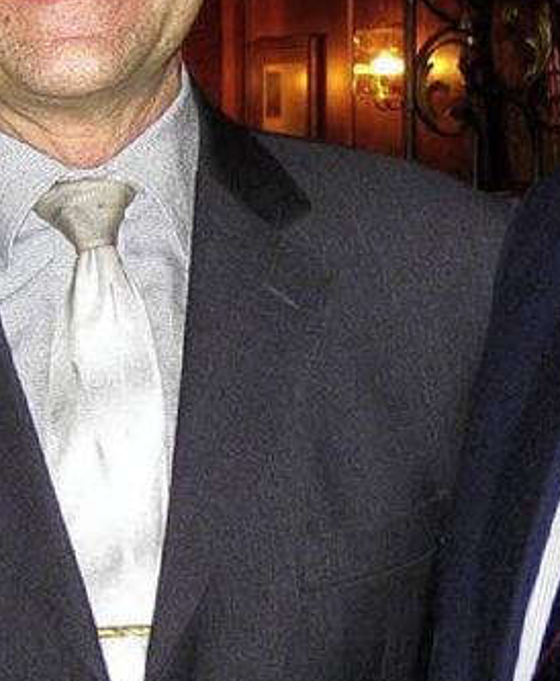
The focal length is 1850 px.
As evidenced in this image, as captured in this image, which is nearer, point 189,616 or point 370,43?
point 189,616

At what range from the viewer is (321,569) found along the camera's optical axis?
1.65 meters

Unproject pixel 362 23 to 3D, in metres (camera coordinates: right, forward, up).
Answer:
(0.32, 7.03, 1.21)

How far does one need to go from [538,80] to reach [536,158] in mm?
229

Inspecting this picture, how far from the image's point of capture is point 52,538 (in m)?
1.56

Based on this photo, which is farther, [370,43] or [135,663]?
[370,43]

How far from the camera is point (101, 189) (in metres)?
1.71

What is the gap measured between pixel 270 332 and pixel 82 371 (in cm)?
18

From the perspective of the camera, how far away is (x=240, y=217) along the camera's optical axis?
5.78ft

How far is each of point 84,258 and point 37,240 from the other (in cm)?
7

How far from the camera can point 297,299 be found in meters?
1.74

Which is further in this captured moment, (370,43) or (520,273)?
(370,43)

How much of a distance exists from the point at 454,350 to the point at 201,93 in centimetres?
40

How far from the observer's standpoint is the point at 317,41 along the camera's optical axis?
7.15 m

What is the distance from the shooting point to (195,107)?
72.2 inches

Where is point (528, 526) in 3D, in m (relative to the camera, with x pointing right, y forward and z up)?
(0.20, 1.47, -0.15)

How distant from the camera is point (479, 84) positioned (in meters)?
5.28

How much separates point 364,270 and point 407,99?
346 cm

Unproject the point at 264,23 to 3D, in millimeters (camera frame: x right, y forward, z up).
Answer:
(-63, 7497, 1288)

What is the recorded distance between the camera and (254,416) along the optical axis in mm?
1656

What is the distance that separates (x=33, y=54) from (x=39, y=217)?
6.1 inches
